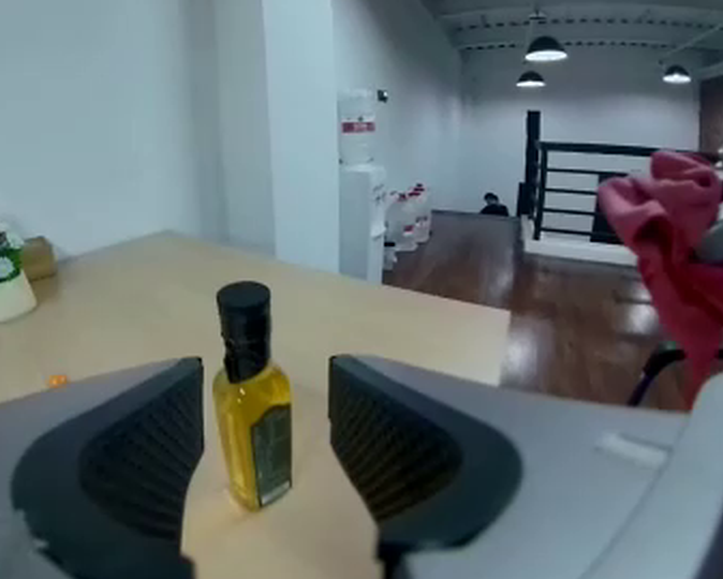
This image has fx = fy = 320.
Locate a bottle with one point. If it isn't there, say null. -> (249, 408)
